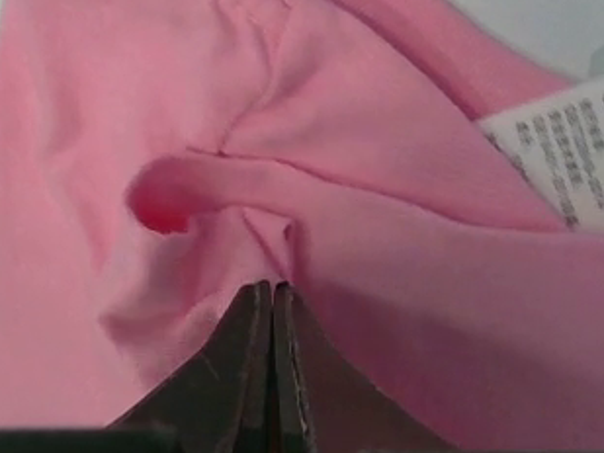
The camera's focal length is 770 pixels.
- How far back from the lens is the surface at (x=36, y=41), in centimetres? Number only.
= 16
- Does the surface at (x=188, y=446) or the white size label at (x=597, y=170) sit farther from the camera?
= white size label at (x=597, y=170)
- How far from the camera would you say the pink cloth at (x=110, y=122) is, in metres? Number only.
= 0.16
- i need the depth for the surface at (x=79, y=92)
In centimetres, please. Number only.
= 16
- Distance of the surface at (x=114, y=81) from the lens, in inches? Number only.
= 6
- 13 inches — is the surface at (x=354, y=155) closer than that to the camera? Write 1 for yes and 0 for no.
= 1
